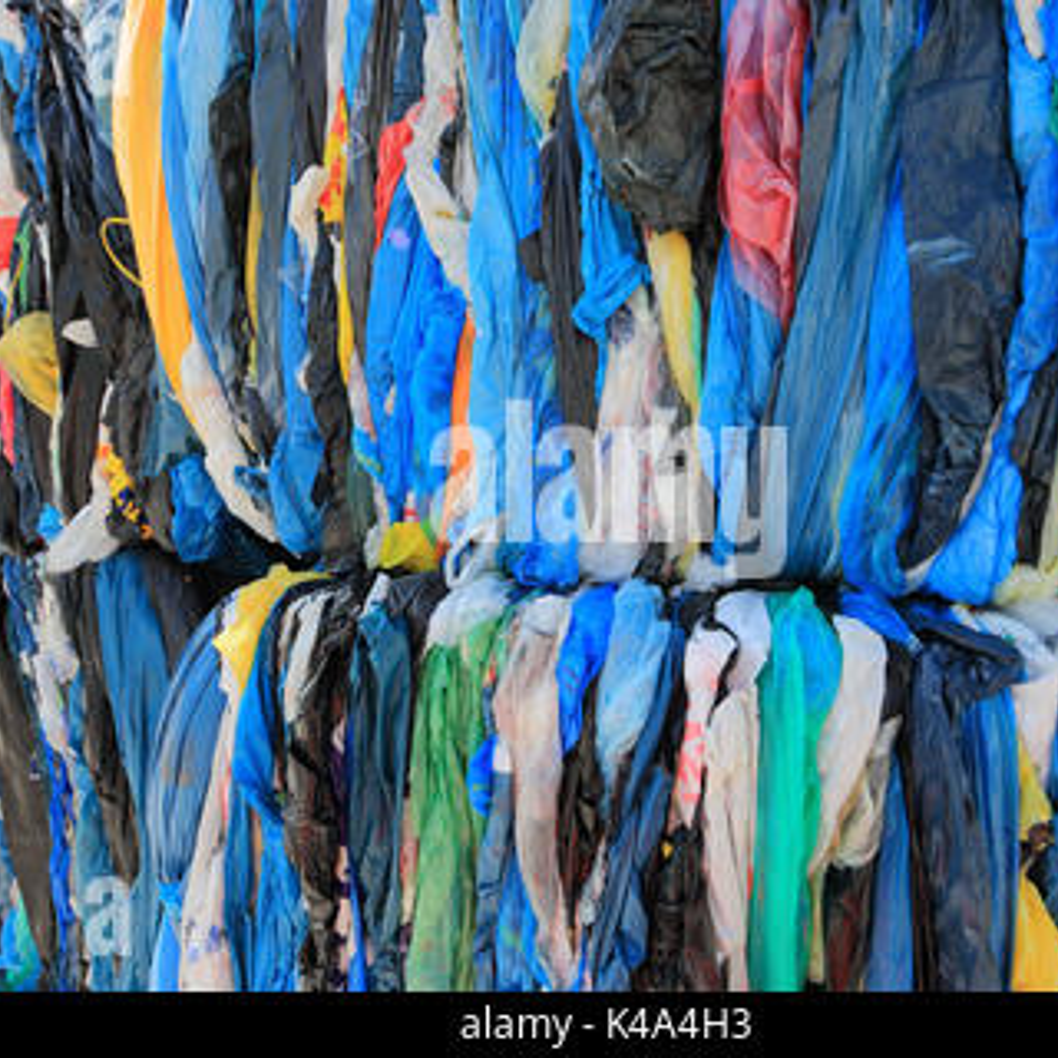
Operator: Estimate depth: the yellow plastic bag seen at x=31, y=358.
Robot: 1308 mm.
Operator: Estimate depth: the point at x=560, y=474.
Robot: 1058 mm.
Operator: Estimate depth: the point at x=1016, y=487.
Robot: 969 mm.
Operator: Estimate depth: the point at x=494, y=907.
Robot: 1037 mm.
Operator: Estimate depth: the point at x=368, y=874.
Robot: 1084 mm.
Operator: Length of the straight line joining the yellow plastic bag seen at x=31, y=358 and the point at x=494, y=907?
Robot: 905 mm.
Operator: what is distance between the point at x=368, y=874 and the point at x=560, y=474
Robot: 469 mm.
